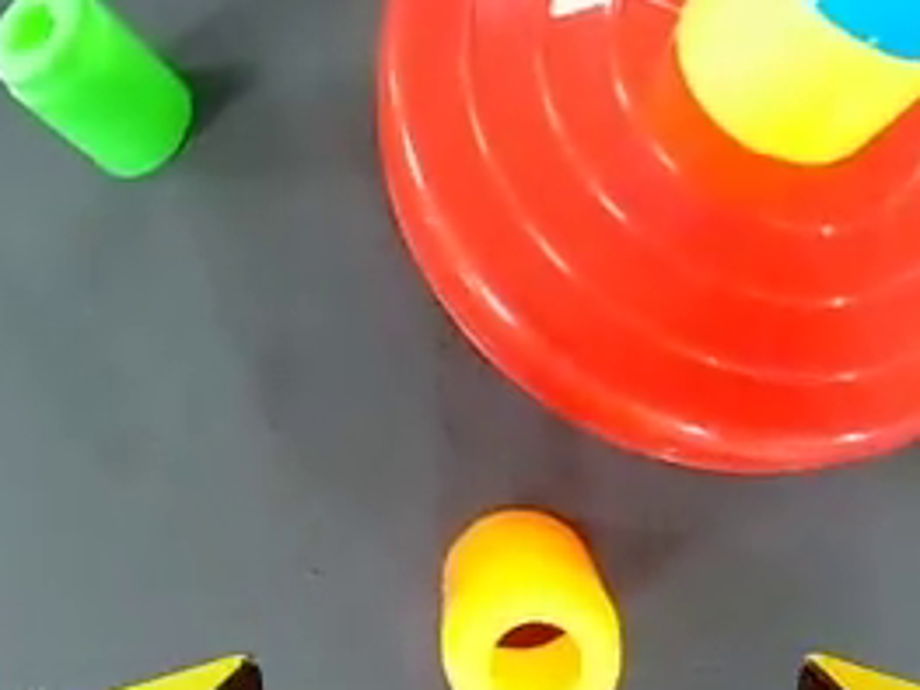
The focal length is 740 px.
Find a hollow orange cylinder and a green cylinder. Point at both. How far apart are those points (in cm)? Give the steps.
Hollow orange cylinder: at (547, 618), depth ≈ 10.1 cm
Green cylinder: at (75, 64), depth ≈ 10.4 cm
Difference across the image ≈ 12.8 cm
Depth difference = 10.4 - 10.1 = 0.3 cm
Total distance = sqrt(difference across the image^2 + depth difference^2) = sqrt(12.8^2 + 0.3^2) = 12.8 cm
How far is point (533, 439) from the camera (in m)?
0.154
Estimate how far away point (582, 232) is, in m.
0.131
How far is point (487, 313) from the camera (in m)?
0.134
